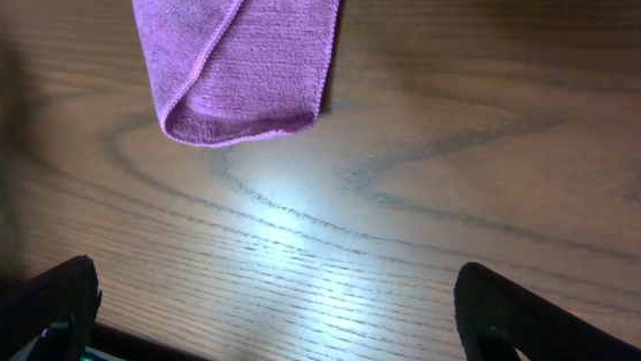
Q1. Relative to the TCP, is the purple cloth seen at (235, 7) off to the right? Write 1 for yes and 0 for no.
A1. 0

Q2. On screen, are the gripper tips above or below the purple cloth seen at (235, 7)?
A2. below

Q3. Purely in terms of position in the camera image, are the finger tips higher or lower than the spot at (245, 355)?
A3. higher

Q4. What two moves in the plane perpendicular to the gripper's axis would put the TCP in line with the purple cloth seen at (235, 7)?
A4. 2.4 cm left, then 6.0 cm up

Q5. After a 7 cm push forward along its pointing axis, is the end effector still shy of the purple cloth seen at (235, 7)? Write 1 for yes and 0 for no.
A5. 1

